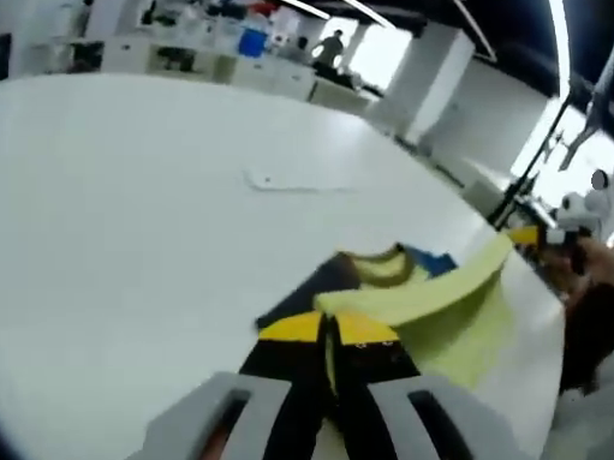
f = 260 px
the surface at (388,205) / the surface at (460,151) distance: 179.7 in.
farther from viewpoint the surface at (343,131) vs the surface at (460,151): The surface at (460,151).
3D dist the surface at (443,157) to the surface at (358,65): 108.5 in.
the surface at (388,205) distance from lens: 19.2 in.
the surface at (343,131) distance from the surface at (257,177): 20.7 in.
